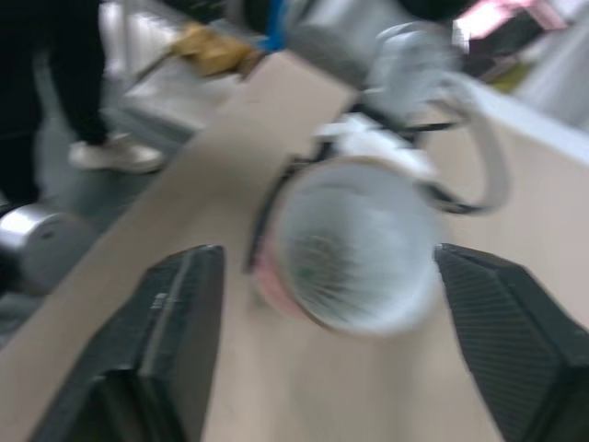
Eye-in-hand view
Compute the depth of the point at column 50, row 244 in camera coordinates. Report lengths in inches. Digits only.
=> 12.8
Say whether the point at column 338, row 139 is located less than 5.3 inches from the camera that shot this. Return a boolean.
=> false
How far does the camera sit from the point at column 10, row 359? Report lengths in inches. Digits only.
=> 7.3
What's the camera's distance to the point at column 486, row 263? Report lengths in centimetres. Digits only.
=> 7.9
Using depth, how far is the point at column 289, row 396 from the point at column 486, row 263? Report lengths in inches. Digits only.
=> 6.8
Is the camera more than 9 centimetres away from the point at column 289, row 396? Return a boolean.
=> true
